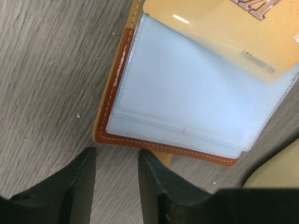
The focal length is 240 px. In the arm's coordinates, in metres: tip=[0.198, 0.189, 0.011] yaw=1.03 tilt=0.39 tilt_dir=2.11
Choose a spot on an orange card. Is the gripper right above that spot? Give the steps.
Orange card: at (221, 19)
Going straight down, the gripper lands at: (114, 148)
Gap right in the picture ≈ 0.046 m
Gap up in the picture ≈ 0.077 m
Picture right, in the arm's axes = (cos(yaw), sin(yaw)) = (cos(1.03), sin(1.03)) = (0.515, 0.857)
Picture up, in the arm's axes = (-sin(yaw), cos(yaw)) = (-0.857, 0.515)
Move = gap right · picture right + gap up · picture up = 0.046 · (0.515, 0.857) + 0.077 · (-0.857, 0.515) = (-0.042, 0.079) m
New position = tip + move = (0.198, 0.189) + (-0.042, 0.079) = (0.156, 0.268) m
Distance to move = √((-0.042)² + 0.079²) = 0.089 m
Lined up (within 0.02 m)? 0.089 ≥ 0.02, so no
